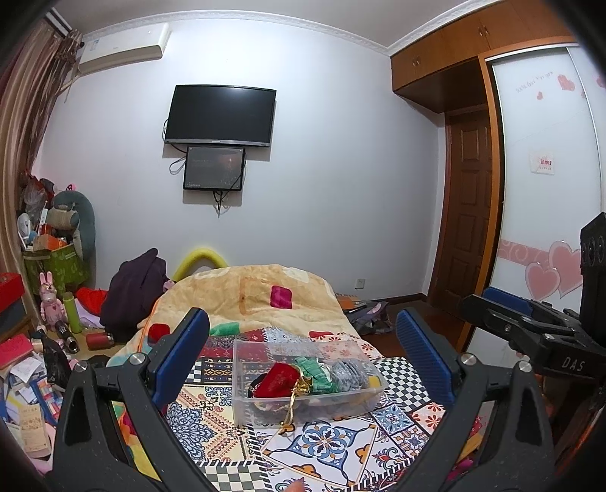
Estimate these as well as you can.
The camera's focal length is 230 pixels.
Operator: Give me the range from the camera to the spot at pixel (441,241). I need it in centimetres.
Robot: 205
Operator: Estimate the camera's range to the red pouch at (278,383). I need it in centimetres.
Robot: 31
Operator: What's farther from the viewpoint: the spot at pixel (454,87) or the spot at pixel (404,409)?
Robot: spot at pixel (454,87)
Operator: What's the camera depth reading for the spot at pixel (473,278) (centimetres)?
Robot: 162
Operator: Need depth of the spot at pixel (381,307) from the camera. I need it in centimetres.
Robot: 157
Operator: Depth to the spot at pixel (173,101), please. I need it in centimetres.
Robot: 117
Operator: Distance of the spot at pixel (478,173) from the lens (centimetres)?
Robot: 156
